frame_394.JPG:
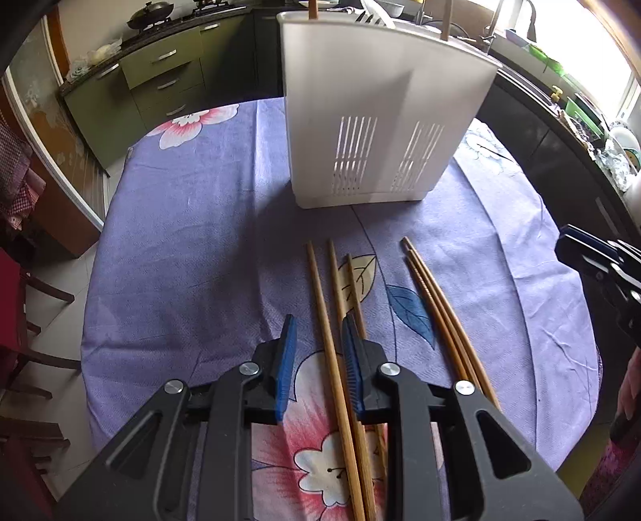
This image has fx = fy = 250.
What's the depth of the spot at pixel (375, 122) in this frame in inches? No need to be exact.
It's 5 inches away.
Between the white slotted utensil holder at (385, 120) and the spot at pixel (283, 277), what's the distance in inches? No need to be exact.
The distance is about 5 inches.
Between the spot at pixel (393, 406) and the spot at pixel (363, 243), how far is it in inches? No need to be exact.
Somewhere around 6 inches.
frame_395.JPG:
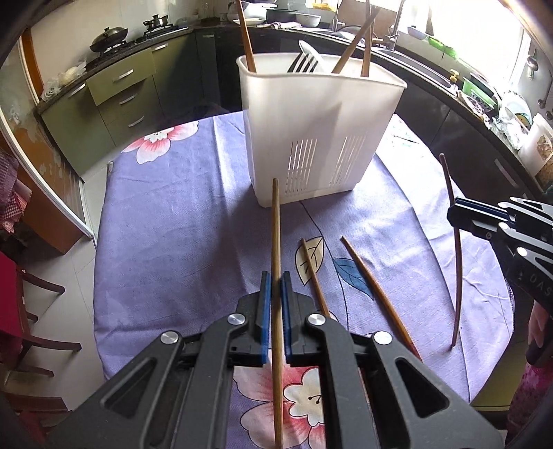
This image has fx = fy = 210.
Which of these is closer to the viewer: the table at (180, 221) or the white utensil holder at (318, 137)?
It's the white utensil holder.
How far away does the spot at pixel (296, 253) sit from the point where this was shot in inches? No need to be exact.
It's roughly 9 inches from the lens.
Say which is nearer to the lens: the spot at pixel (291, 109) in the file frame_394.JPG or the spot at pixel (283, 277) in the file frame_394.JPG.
The spot at pixel (291, 109) in the file frame_394.JPG is the nearer one.
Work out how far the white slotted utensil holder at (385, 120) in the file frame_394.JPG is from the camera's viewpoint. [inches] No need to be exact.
5 inches from the camera.
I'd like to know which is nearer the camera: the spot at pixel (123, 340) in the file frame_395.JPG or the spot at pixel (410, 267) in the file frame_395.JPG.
It looks like the spot at pixel (123, 340) in the file frame_395.JPG is nearer.
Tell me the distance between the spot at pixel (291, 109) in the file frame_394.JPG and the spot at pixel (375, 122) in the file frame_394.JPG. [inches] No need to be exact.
It comes to 2 inches.
